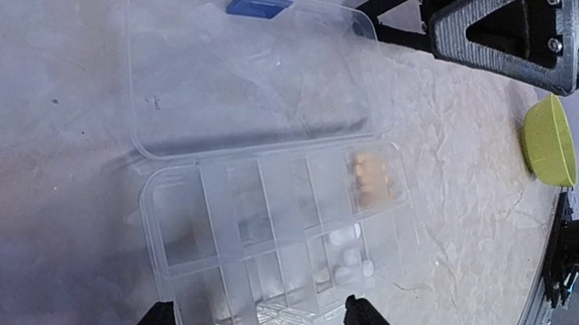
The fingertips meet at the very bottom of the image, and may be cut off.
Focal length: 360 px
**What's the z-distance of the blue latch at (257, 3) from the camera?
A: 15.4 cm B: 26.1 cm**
A

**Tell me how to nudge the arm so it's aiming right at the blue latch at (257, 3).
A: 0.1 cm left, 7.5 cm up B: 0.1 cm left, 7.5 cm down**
A

